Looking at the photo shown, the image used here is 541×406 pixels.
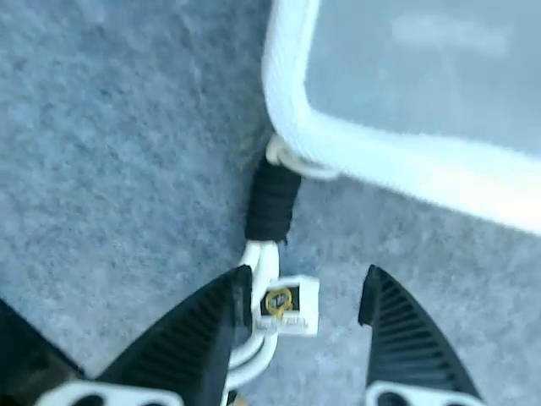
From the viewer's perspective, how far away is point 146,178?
14.7 cm

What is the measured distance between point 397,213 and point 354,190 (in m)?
0.02

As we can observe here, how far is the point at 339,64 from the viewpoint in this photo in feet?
0.43

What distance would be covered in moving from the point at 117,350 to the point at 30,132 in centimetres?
10.2

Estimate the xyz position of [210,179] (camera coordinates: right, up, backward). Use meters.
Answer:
(-0.028, 0.009, -0.147)

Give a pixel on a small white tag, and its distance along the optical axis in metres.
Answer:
(290, 306), 0.155 metres

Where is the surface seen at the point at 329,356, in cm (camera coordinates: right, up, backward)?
(2.2, -7.0, -17.5)

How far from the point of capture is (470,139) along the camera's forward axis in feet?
0.46

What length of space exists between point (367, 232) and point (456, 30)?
7.7cm

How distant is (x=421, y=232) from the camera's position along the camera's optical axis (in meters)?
0.15

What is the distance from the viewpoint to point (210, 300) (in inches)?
4.25

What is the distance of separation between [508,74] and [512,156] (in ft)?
0.10

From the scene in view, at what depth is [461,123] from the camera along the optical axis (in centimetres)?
13.7

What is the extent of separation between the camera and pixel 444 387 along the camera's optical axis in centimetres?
7.8

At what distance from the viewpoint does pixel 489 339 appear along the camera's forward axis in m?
0.17

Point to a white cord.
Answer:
(263,263)
